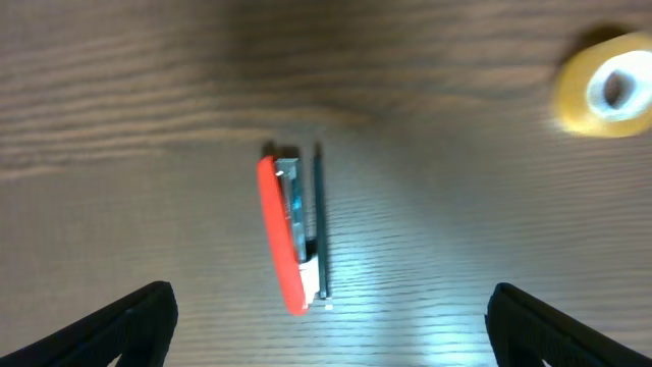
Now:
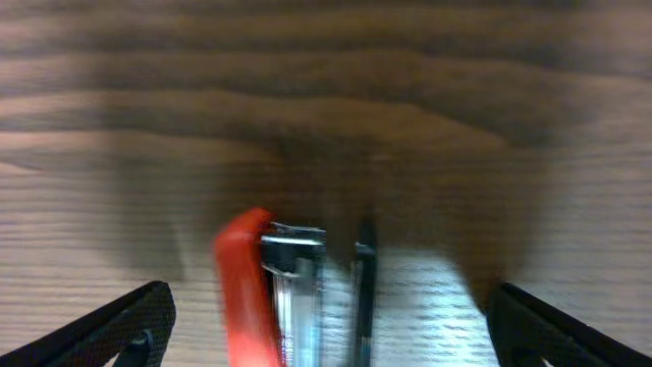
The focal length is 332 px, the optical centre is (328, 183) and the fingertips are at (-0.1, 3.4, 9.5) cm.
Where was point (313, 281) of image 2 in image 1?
[296, 176]
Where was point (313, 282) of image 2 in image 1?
[296, 176]
